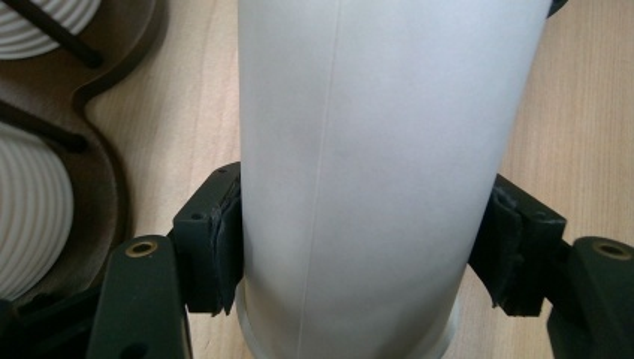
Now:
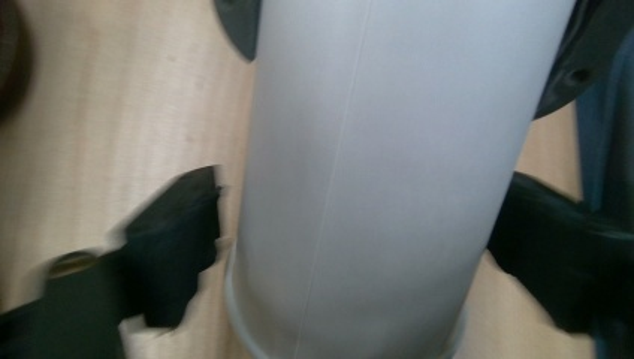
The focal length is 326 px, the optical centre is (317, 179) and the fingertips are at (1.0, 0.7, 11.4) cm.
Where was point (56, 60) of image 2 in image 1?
[185, 14]
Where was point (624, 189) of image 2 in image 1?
out of view
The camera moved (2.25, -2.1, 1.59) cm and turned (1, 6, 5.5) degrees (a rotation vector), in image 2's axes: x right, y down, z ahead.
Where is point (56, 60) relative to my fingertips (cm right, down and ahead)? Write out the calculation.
Match in image 1: (185, 14)
Lens distortion: small
Corrected for the turn = (185, 14) rotated by (-1, -6, -5.5) degrees = (129, 28)
Parallax in x = 129 - 56 = 73 px
Pixels from centre = 129 - 317 = -188 px
Depth = (focal length * move right - pixels from centre * move ahead) / parallax = (326 * 2.25 - (-188) * 1.59) / 73 = (733.5 - (-298.92)) / 73 = 1032.42 / 73 = 14.1 cm
Right of the camera = (x - centre x) * depth / focal length = (56 - 317) * 14.1 / 326 = -11.3 cm
Down from the camera = (y - centre y) * depth / focal length = (60 - 179) * 14.1 / 326 = -5.1 cm
Offset = (right, down, depth) - fingertips = (-11.3, -5.1, 14.1) - (1.0, 0.7, 11.4) = (-12.3, -5.8, 2.7) cm
If I closed now, would that point be between the fingertips? no
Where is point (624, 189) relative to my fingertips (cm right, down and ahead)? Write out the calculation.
Match in image 1: out of view, so can't triangulate
Depth by eye ~ 16.8 cm
Right of the camera ~ 16.0 cm
Down from the camera ~ 0.5 cm
Offset = (right, down, depth) - fingertips = (16.0, 0.5, 16.8) - (1.0, 0.7, 11.4) = (15.0, -0.2, 5.4) cm
If I closed now, would that point be between the fingertips? no
